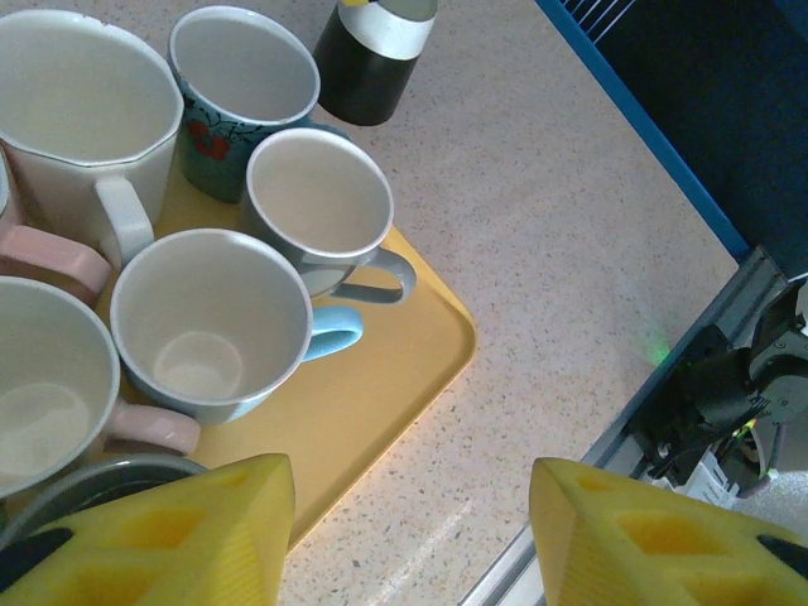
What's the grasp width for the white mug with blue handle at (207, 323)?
0.083 m.

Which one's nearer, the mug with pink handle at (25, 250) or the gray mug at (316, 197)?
The mug with pink handle.

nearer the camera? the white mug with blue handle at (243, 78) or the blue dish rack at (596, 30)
The white mug with blue handle.

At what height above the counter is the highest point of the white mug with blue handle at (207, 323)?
0.106 m.

